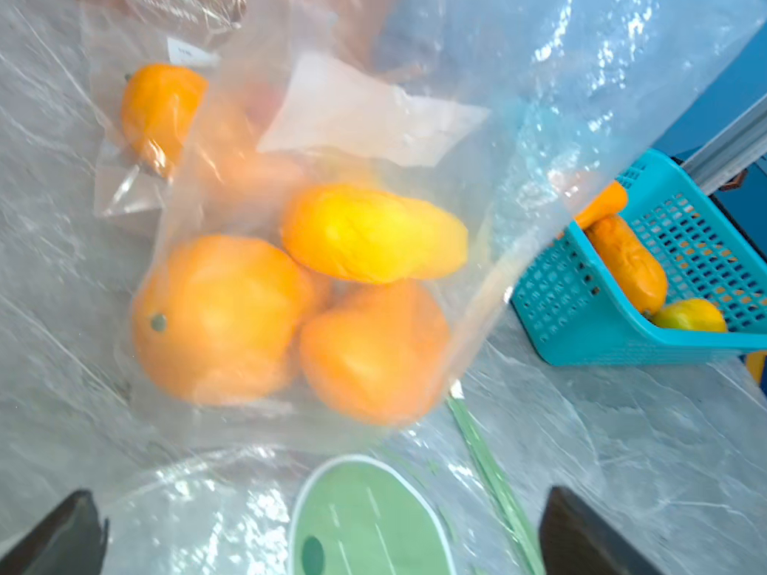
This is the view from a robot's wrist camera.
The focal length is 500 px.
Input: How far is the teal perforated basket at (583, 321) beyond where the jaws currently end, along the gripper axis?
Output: 0.260 metres more.
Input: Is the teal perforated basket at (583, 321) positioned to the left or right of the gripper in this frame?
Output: Easy: right.
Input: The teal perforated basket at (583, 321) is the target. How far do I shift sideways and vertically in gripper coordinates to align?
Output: The gripper should go 0.206 metres to the right and 0.148 metres down.
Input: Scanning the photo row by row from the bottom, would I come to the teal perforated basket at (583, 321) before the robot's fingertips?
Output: No.
